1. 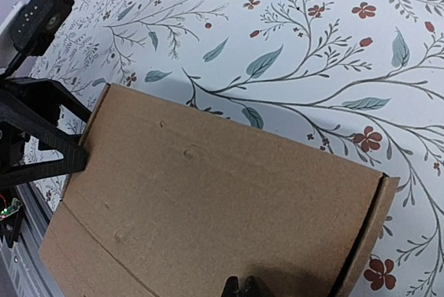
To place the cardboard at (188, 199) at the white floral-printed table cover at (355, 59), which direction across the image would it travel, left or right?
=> right
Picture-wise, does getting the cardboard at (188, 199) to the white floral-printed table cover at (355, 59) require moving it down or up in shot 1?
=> up
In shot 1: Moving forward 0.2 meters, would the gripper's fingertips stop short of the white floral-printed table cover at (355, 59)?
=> no
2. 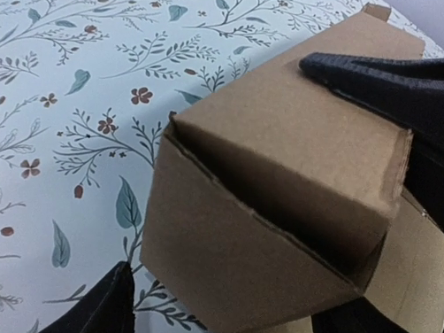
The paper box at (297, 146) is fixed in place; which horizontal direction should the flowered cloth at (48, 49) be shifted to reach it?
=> right
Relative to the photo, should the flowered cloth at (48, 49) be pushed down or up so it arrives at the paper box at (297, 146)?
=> down
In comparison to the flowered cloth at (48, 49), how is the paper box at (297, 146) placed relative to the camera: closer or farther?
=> closer
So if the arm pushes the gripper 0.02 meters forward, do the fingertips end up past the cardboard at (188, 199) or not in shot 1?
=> no
